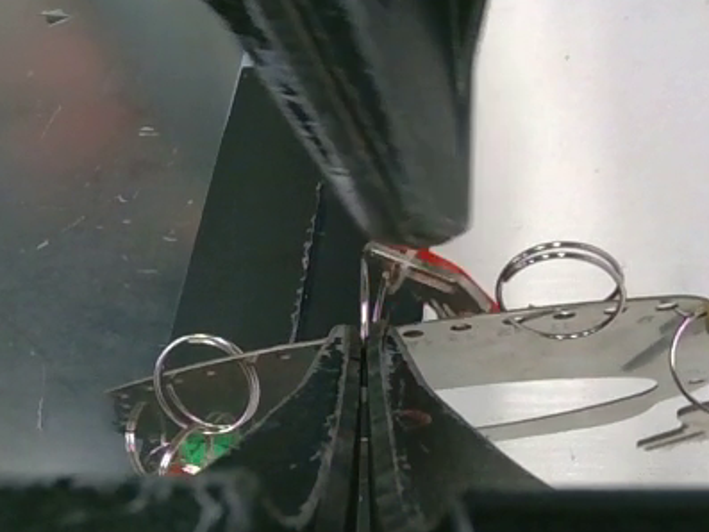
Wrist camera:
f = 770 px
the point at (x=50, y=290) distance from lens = 0.423 metres
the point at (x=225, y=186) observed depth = 0.429 metres
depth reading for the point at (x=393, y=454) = 0.086 metres
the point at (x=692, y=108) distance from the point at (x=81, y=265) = 0.336 metres
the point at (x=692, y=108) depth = 0.392 metres
